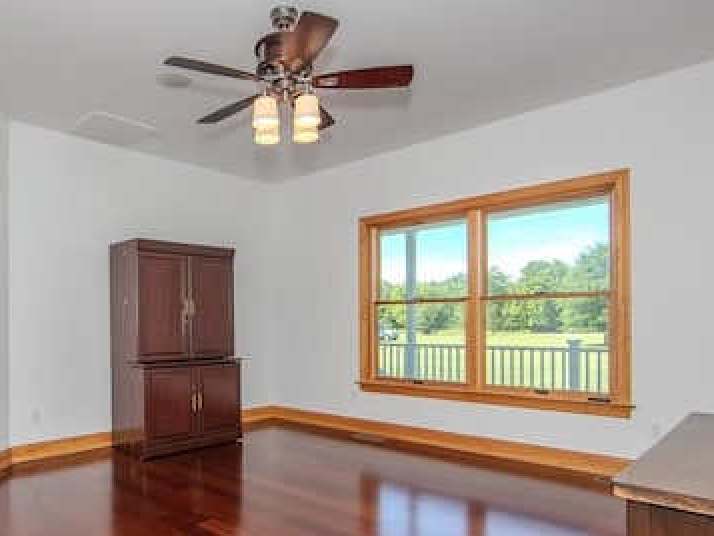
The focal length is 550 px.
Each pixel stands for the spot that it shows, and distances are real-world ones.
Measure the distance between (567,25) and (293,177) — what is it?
3.35 meters

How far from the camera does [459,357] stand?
203 inches

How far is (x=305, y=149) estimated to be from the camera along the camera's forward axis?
522cm

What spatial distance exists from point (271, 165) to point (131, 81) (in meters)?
2.23

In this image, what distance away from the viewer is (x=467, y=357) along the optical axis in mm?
4978

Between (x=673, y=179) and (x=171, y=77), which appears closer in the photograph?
(x=171, y=77)

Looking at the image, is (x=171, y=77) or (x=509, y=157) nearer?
(x=171, y=77)

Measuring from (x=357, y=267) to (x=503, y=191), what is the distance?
1.57 meters

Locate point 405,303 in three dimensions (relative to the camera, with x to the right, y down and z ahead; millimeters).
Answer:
(416, 360, 5451)

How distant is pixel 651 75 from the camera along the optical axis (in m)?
4.21

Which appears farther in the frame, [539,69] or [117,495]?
[539,69]

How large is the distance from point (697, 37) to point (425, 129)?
183 centimetres

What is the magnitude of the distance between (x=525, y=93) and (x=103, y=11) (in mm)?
2923

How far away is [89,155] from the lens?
14.9 ft

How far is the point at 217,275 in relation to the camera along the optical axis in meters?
4.94

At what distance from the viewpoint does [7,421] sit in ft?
12.1

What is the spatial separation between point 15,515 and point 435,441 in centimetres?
343

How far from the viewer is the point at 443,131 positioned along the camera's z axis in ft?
16.4

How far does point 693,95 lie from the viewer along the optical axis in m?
4.12

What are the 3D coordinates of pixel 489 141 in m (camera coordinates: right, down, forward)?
(1.03, -1.02, 4.93)

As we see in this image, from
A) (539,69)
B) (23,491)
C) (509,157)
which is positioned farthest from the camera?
(509,157)

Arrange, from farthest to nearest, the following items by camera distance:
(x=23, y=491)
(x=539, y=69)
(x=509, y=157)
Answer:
1. (x=509, y=157)
2. (x=539, y=69)
3. (x=23, y=491)

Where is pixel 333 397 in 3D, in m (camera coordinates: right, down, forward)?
(-0.28, 1.37, 5.67)
